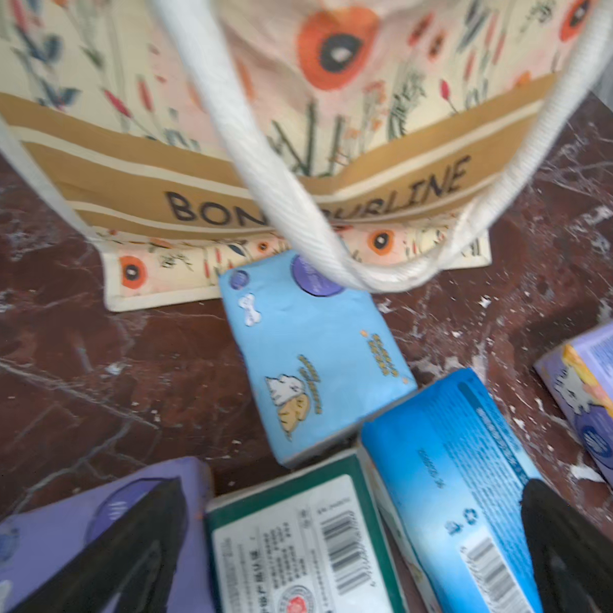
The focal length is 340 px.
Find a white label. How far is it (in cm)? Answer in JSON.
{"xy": [307, 547], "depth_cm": 18.0}
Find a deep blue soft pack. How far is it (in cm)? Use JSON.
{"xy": [445, 478], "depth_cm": 19.6}
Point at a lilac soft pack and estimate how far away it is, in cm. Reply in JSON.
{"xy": [69, 524], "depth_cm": 16.8}
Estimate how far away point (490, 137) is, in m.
0.236
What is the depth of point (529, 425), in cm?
29.5
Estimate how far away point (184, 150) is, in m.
0.169
